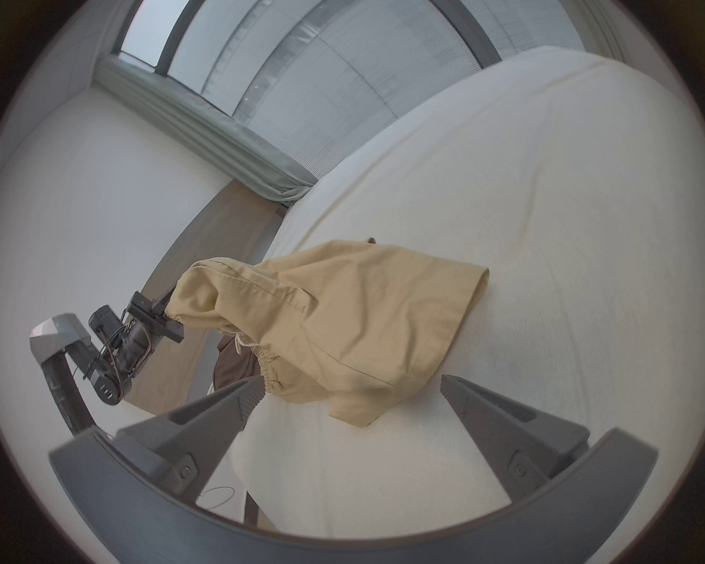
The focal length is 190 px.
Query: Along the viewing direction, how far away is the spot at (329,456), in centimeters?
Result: Roughly 18.0cm from the viewpoint.
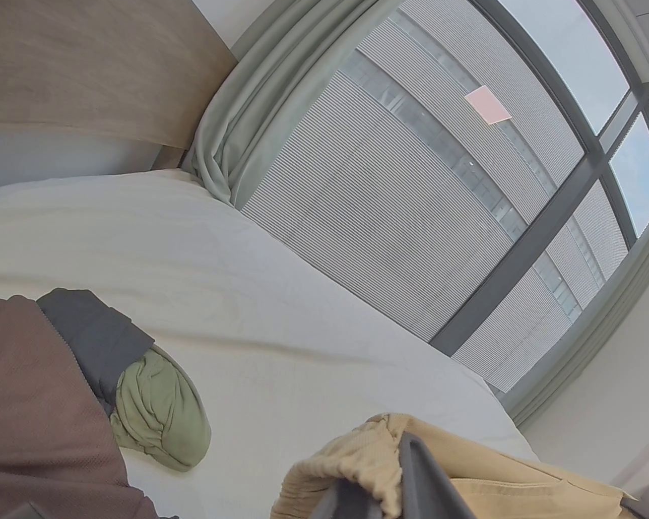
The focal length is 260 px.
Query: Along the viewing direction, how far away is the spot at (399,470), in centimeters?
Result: Roughly 5.2cm from the viewpoint.
